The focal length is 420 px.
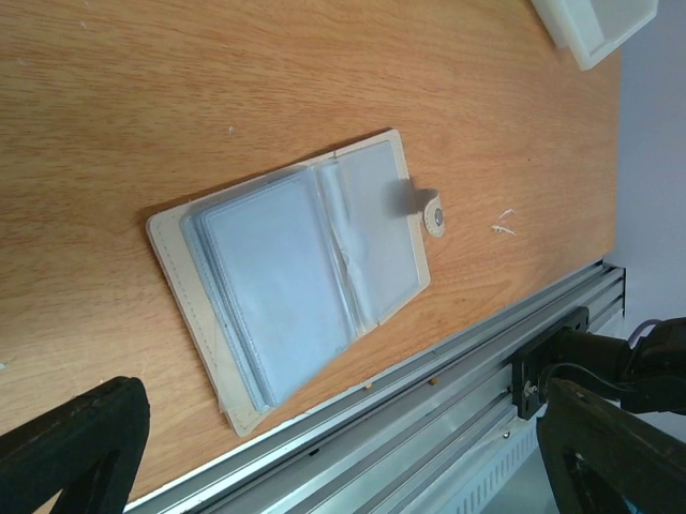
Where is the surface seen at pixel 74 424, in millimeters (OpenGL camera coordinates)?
(-45, -29, -71)

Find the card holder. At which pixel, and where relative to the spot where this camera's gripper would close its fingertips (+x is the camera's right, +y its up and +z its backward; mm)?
[301, 273], offset (-19, 24, -103)

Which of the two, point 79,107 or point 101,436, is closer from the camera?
point 101,436

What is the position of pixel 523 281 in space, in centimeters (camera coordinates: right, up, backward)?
(17.7, -2.6, -40.1)

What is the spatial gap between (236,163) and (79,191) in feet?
0.20

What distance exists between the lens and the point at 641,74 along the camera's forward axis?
0.59 meters

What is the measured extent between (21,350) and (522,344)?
39.4 cm

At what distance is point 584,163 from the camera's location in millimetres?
505

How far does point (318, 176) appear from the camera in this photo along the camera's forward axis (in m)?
0.20

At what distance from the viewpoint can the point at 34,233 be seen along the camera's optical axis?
0.13m

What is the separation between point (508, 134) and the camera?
359 mm

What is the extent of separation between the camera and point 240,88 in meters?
0.18

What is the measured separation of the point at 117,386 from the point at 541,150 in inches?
16.80

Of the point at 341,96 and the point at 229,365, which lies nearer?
the point at 229,365

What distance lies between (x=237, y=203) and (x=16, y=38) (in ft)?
0.28

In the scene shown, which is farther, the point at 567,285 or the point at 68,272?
the point at 567,285

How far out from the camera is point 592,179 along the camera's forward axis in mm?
529

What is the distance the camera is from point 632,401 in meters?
0.37
